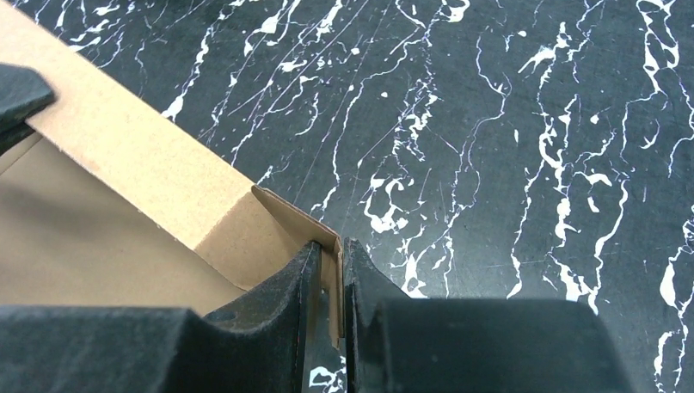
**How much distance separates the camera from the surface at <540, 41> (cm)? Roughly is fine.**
30 cm

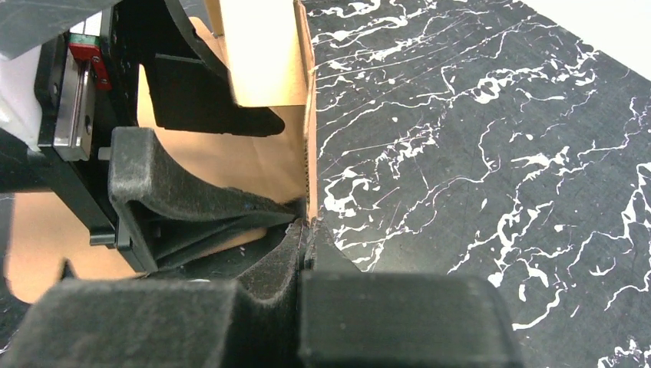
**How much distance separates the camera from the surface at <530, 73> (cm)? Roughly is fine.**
35 cm

